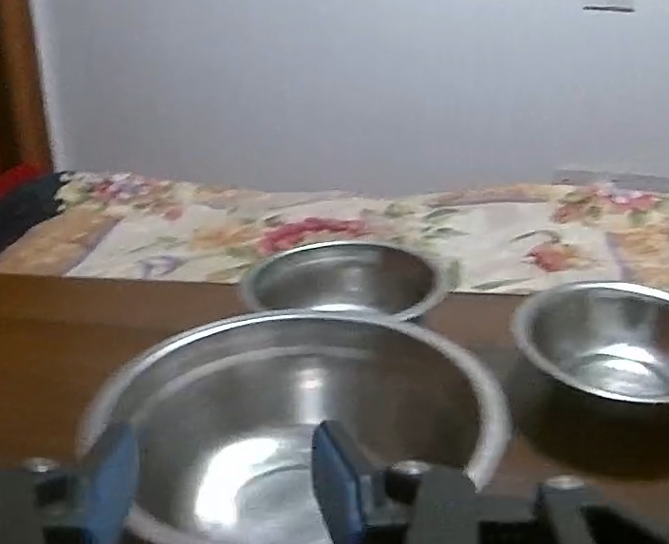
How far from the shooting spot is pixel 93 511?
91 mm

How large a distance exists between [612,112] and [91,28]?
1.801 metres

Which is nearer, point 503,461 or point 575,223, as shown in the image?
point 503,461

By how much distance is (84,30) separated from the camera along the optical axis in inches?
90.73

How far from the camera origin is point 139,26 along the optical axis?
2263mm

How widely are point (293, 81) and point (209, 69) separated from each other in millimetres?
296

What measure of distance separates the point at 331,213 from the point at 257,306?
3.509 feet

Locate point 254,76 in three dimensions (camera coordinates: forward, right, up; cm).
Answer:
(227.0, -25.5, 65.1)

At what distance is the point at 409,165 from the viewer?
229.2 centimetres

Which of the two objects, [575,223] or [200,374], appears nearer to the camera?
[200,374]

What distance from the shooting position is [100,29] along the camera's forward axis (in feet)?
7.532

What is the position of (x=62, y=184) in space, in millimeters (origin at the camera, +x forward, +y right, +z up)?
(1539, -628, 205)

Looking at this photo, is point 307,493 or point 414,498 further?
point 307,493

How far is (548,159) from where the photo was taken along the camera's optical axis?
2192 mm

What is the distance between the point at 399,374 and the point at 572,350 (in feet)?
0.440

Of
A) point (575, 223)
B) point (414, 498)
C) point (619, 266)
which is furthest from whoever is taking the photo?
point (575, 223)

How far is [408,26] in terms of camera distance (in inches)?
83.19

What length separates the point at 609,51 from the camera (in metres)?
2.018

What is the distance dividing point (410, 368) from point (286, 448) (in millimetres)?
76

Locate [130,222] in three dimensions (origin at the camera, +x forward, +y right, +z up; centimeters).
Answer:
(141.3, -42.1, 10.3)

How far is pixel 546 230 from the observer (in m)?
1.340

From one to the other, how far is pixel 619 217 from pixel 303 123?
48.43 inches

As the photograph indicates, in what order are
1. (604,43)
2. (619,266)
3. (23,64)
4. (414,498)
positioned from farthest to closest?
(23,64) → (604,43) → (619,266) → (414,498)
